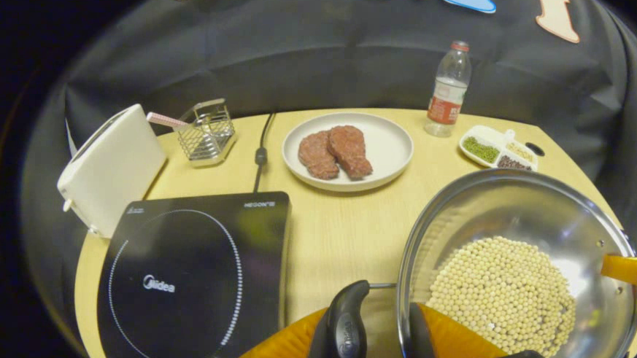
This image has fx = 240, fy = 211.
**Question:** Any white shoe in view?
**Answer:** No

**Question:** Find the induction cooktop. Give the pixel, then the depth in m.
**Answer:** [192, 278], 0.187 metres

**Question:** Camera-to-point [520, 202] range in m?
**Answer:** 0.177 metres

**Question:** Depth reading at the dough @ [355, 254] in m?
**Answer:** This photo doesn't show any dough.

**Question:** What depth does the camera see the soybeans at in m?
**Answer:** 0.142 metres

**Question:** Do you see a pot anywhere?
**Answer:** Yes

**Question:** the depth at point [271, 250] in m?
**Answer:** 0.208 metres

